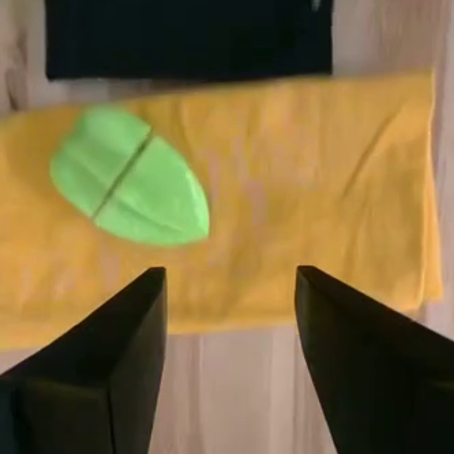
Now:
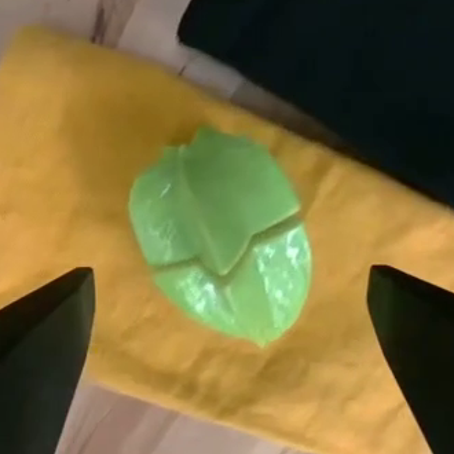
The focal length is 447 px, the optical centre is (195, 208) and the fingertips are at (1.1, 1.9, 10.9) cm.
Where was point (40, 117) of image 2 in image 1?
out of view
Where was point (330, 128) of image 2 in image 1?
[173, 77]
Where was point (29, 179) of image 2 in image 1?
[9, 210]
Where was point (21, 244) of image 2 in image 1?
[25, 256]
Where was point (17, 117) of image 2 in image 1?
out of view
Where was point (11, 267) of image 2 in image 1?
[27, 275]
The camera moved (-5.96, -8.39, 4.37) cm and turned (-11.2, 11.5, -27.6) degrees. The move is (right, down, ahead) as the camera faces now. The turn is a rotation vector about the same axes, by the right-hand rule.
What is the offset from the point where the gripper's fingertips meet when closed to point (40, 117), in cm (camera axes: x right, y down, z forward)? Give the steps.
Match in image 1: out of view, so can't triangulate
Estimated depth ≈ 14.9 cm
Right of the camera = (x − centre x) × depth / focal length = (40 − 195) × 14.9 / 447 = -5.2 cm
Down from the camera = (y − centre y) × depth / focal length = (117 − 208) × 14.9 / 447 = -3.0 cm
Offset = (right, down, depth) − fingertips = (-5.2, -3.0, 14.9) − (1.1, 1.9, 10.9) = (-6.3, -4.9, 4.0) cm
If I closed now, would that point be between the fingertips? no
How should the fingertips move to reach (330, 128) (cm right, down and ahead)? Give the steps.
Match in image 1: (173, 77)
Lens distortion: small
Without the rotation = (173, 77) rotated by (11.2, -11.5, 27.6) degrees = (172, -42)
Parallax in y = -42 − 128 = -170 px
Pixels from centre = -42 − 208 = -250 px
Depth = (focal length × move down − pixels from centre × move ahead) / parallax = (447 × (-8.39) − (-250) × 4.37) / (-170) = (-3750.33 − (-1092.5)) / (-170) = -2657.83 / (-170) = 15.6 cm
Right of the camera = (x − centre x) × depth / focal length = (330 − 195) × 15.6 / 447 = 4.7 cm
Down from the camera = (y − centre y) × depth / focal length = (128 − 208) × 15.6 / 447 = -2.8 cm
Offset = (right, down, depth) − fingertips = (4.7, -2.8, 15.6) − (1.1, 1.9, 10.9) = (3.6, -4.7, 4.7) cm
If I closed now, would that point be between the fingertips? no
